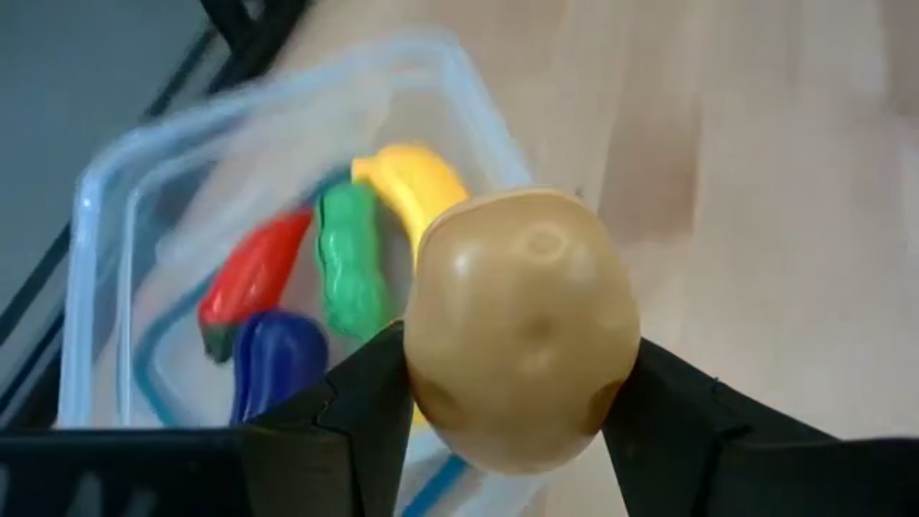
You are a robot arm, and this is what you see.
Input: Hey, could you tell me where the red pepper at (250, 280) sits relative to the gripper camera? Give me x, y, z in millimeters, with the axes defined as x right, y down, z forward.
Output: (-95, 8, 207)
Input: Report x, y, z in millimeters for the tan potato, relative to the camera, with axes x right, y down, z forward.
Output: (9, 8, 74)
